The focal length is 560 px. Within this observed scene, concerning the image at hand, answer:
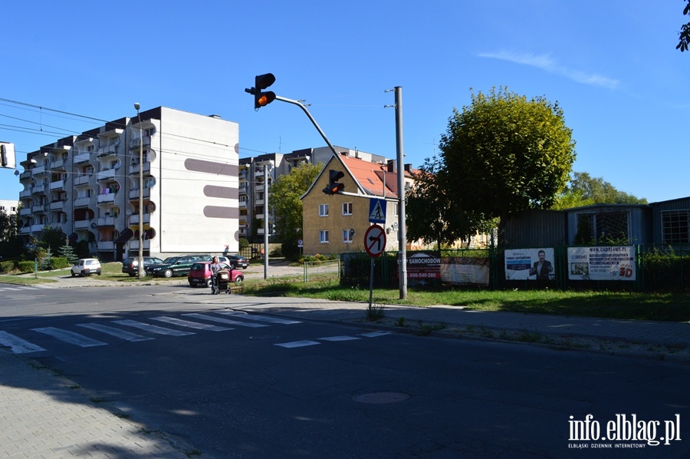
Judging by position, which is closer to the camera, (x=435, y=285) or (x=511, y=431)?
(x=511, y=431)

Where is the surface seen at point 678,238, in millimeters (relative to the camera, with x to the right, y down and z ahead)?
(13310, 352, 22438)

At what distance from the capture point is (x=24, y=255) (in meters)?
63.3

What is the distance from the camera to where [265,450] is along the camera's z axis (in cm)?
526

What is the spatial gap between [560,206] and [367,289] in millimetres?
25807

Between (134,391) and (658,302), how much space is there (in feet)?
44.7

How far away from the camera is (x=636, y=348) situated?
988 cm

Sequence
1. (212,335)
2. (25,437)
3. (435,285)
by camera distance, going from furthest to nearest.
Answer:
(435,285) → (212,335) → (25,437)

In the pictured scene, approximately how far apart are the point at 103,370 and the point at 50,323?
7.81 metres

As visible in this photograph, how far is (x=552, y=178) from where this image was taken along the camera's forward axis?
25781 millimetres

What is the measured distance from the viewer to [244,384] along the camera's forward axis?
8.02m

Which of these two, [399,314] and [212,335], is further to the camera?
[399,314]

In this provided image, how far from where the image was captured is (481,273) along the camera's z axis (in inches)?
840

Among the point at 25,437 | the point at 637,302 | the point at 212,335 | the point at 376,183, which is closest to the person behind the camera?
the point at 25,437

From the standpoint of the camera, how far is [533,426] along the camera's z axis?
571cm

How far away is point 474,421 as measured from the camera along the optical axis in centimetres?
595

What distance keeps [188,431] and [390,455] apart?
7.47ft

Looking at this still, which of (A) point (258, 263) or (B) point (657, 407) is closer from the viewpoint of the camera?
(B) point (657, 407)

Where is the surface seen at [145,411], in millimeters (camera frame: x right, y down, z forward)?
(-2408, 2186, 6770)

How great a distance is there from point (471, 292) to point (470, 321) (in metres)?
6.64

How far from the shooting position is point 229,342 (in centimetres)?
1171

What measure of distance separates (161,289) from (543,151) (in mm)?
21378

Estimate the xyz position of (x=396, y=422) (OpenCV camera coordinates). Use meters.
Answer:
(0.55, 2.06, 5.99)
